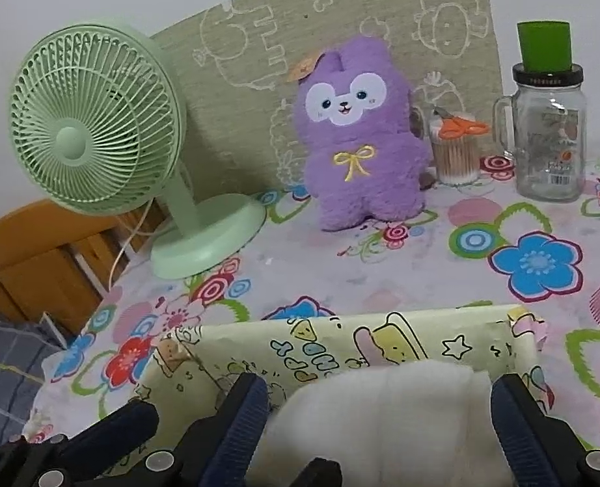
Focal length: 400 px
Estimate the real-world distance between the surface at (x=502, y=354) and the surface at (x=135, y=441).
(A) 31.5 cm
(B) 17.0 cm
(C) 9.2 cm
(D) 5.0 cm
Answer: (B) 17.0 cm
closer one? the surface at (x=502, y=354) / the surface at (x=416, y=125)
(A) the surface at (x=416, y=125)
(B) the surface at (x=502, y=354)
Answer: (B) the surface at (x=502, y=354)
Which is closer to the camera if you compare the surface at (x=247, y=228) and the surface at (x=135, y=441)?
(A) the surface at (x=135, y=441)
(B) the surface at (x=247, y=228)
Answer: (A) the surface at (x=135, y=441)
